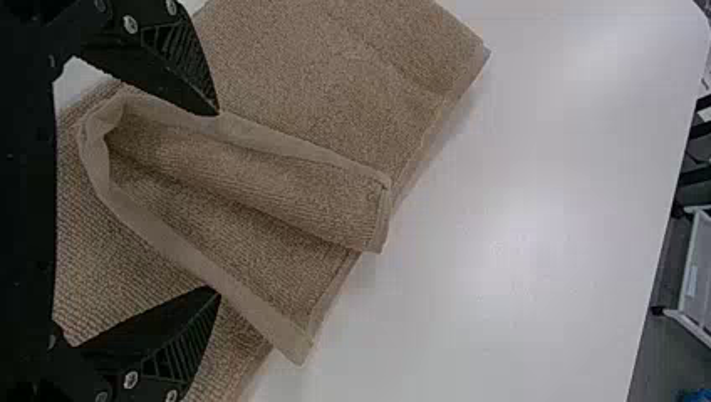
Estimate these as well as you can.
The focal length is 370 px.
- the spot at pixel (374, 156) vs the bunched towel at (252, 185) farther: spot at pixel (374, 156)
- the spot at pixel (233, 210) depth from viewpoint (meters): 0.208
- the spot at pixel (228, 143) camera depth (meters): 0.207
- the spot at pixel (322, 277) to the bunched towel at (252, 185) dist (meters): 0.068
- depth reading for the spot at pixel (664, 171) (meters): 0.376
